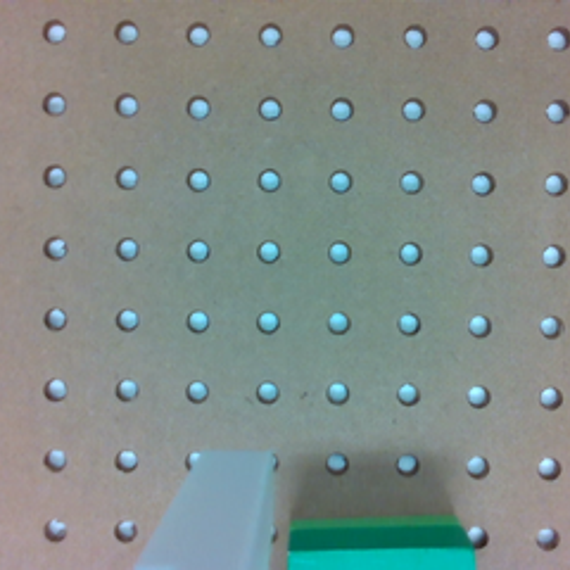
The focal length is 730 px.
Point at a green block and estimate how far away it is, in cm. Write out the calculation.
Position in the image: (374, 545)
Endpoints: (290, 542), (469, 542)
Size in pixels = 469 − 290 = 179 px
True size ≈ 5.8 cm
Distance from the camera = focal length × true size ÷ size in pixels = 730 × 5.8 ÷ 179 = 23.7 cm
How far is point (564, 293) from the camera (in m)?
0.261
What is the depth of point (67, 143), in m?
0.260
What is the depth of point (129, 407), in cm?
26.3
